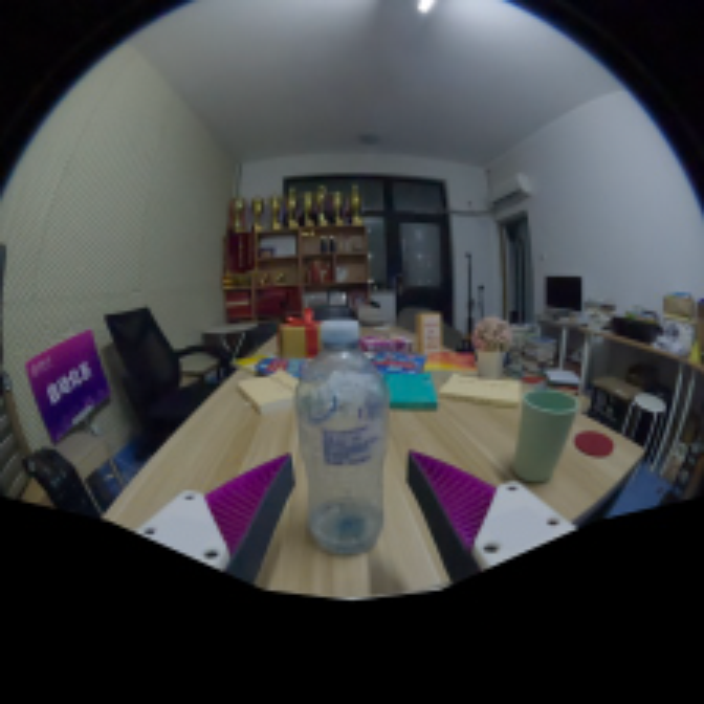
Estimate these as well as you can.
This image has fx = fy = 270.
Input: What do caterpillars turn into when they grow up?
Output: Caterpillars turn into butterflies or moths.
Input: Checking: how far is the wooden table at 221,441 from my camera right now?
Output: 1.4 feet
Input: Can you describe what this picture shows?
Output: A fisheye view of an office-like room, with a two-jawed gripper over a wooden table that has a bottle, a cup, books and other items on it, and a shelf topped with trophies in the background.
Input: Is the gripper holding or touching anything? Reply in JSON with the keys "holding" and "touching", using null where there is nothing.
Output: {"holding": null, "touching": null}
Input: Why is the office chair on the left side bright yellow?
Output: It isn't yellow; it's black.
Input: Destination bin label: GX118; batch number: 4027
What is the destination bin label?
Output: The destination bin label is GX118.
